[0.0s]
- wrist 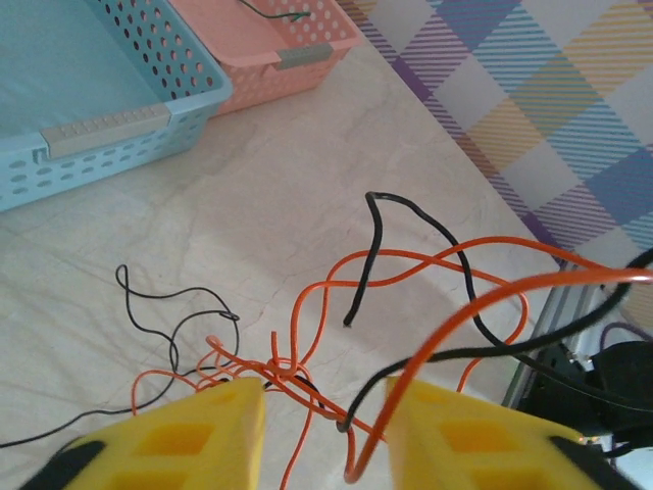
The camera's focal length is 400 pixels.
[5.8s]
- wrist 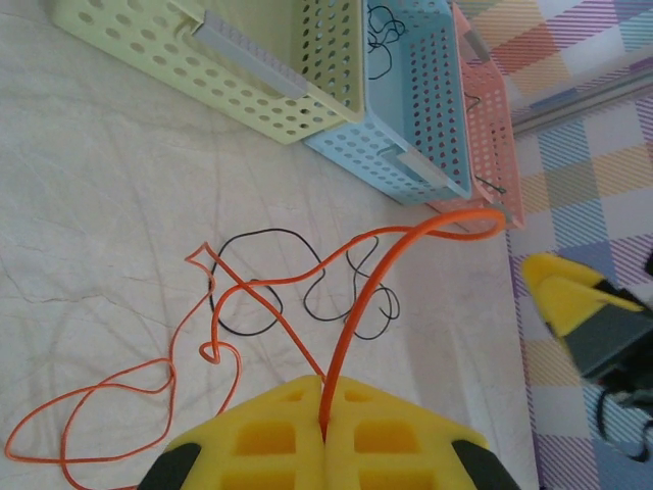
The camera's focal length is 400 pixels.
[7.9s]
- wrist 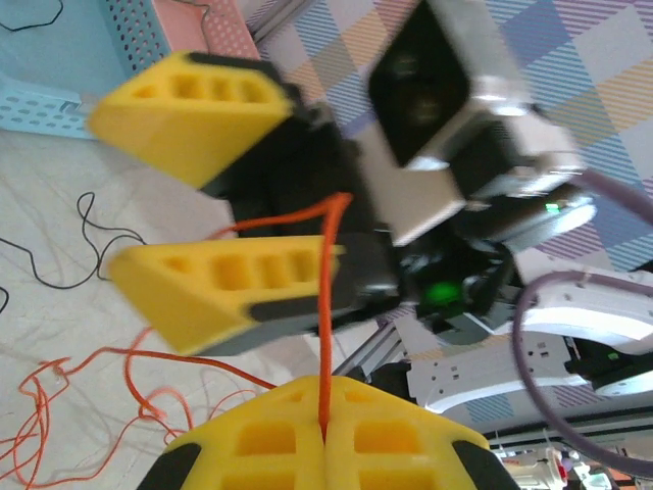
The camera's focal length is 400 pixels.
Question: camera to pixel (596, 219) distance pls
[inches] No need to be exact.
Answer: roughly 27 inches

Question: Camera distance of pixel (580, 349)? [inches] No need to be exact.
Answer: roughly 16 inches

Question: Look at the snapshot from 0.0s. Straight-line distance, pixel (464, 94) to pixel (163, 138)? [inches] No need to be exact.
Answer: roughly 20 inches

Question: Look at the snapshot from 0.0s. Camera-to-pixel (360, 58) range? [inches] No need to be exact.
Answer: roughly 23 inches

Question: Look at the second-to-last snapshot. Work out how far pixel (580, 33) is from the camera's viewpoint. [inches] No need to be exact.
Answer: roughly 26 inches

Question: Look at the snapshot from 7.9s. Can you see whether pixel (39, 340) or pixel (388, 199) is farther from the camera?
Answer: pixel (39, 340)

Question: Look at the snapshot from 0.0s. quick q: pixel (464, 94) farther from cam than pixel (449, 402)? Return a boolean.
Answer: true

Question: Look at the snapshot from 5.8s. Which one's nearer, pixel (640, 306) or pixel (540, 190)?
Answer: pixel (640, 306)

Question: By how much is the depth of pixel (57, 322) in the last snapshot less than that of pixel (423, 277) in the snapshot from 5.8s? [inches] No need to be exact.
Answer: 6 inches

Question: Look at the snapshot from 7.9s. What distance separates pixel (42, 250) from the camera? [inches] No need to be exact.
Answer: roughly 14 inches

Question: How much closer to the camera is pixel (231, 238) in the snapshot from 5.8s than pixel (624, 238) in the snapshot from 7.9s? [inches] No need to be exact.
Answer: 15 inches

